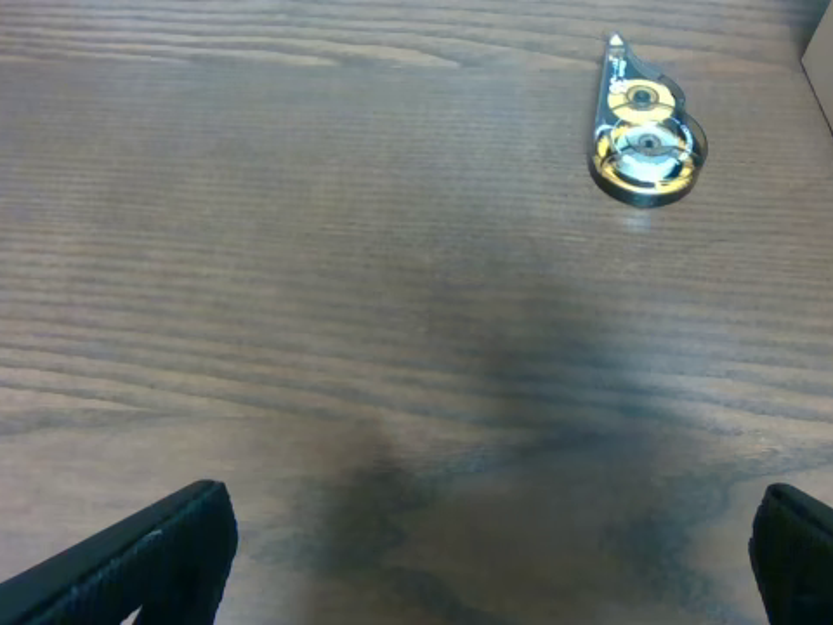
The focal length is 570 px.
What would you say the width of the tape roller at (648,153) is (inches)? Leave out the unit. 1.8
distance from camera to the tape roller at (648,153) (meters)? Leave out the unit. 0.227
